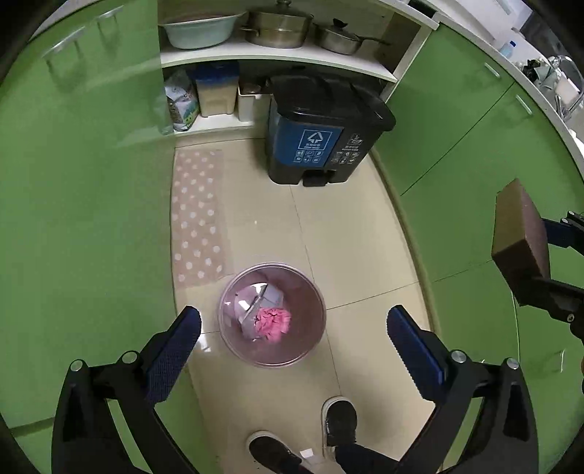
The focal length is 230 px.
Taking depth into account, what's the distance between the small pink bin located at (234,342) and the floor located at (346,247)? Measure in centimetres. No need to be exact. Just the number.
56
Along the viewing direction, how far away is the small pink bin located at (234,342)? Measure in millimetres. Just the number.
415
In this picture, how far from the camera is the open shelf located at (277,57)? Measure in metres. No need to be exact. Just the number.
0.56
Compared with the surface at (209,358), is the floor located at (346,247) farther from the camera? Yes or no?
yes
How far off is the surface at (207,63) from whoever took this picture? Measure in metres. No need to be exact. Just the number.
0.63
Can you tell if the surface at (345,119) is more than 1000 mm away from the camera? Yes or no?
no
